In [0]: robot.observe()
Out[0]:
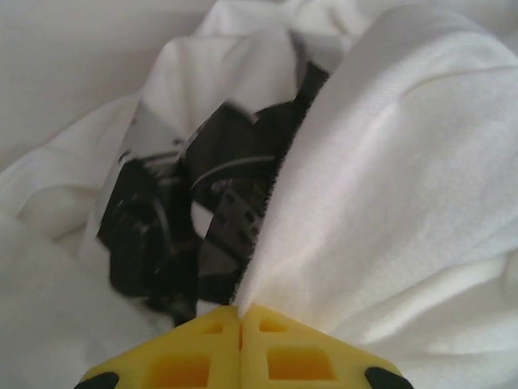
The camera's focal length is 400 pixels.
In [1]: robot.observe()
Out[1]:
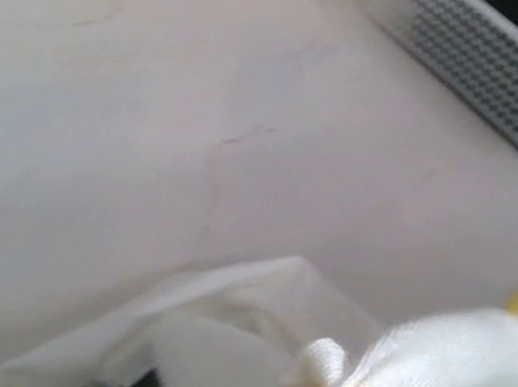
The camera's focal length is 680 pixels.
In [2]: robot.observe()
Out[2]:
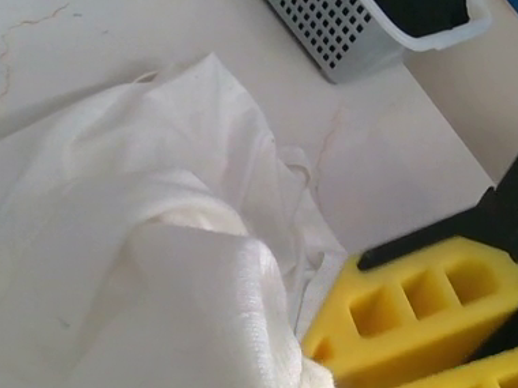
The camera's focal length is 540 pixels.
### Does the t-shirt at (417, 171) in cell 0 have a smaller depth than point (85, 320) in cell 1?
Yes.

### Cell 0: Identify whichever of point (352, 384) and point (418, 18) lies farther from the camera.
point (418, 18)

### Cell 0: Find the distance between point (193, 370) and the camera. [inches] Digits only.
3

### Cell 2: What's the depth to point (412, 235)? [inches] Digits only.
5

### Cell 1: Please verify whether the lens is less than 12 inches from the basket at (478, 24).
No.

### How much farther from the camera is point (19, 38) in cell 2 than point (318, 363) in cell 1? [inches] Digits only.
11

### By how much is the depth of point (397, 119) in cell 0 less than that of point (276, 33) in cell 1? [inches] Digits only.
21

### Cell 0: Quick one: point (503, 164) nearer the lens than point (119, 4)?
Yes.

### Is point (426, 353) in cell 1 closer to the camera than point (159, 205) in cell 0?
Yes.

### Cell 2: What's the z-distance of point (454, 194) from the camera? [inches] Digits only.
23

